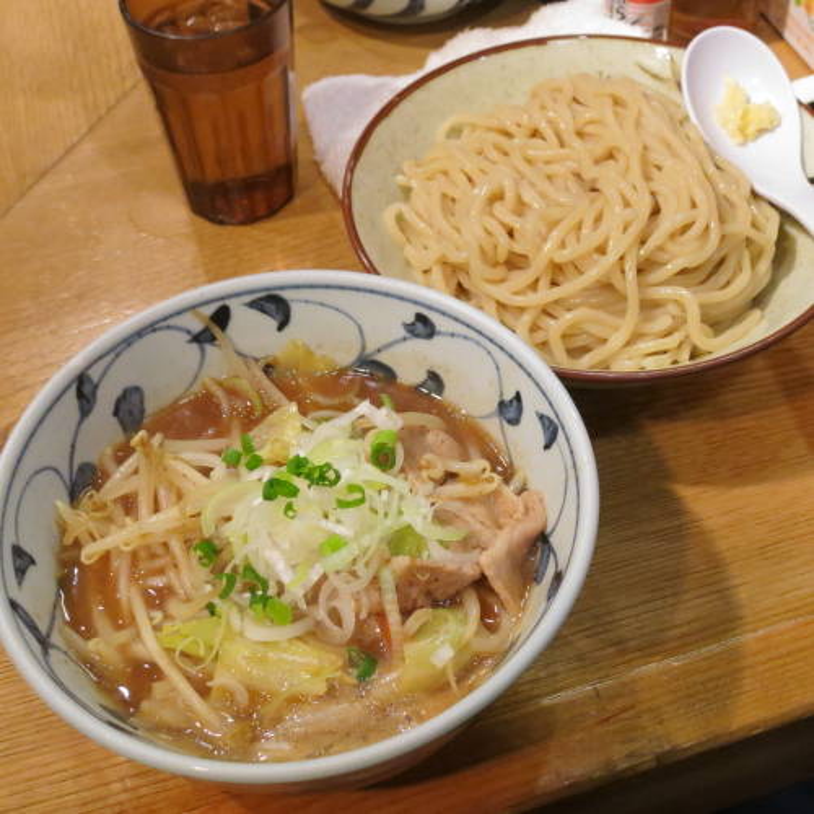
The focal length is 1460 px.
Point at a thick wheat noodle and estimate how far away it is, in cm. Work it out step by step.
Position in the image: (590, 225)
Edge pixels: (401, 176), (769, 277)
Apparent span = sqrt((769 - 401)**2 + (277 - 176)**2) = 382 px
Actual span ~ 16.6 cm
Depth = focal length * actual span / apparent span = 1460 * 16.6 / 382 = 63.4 cm
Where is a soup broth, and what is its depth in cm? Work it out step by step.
Position in the image: (297, 562)
Edge pixels: (65, 611), (544, 513)
Apparent span = sqrt((544 - 65)**2 + (611 - 513)**2) = 489 px
Actual span ~ 16.1 cm
Depth = focal length * actual span / apparent span = 1460 * 16.1 / 489 = 48.1 cm
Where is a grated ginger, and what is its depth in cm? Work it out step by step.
Position in the image: (744, 114)
Edge pixels: (722, 100), (767, 131)
Apparent span = sqrt((767 - 722)**2 + (131 - 100)**2) = 55 px
Actual span ~ 2.6 cm
Depth = focal length * actual span / apparent span = 1460 * 2.6 / 55 = 69.0 cm
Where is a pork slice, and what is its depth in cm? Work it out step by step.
Position in the image: (513, 547)
Edge pixels: (503, 606), (529, 490)
Apparent span = sqrt((529 - 503)**2 + (606 - 490)**2) = 119 px
Actual span ~ 3.9 cm
Depth = focal length * actual span / apparent span = 1460 * 3.9 / 119 = 47.8 cm
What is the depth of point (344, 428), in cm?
50.7
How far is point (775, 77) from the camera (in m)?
0.695
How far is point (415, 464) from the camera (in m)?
0.511
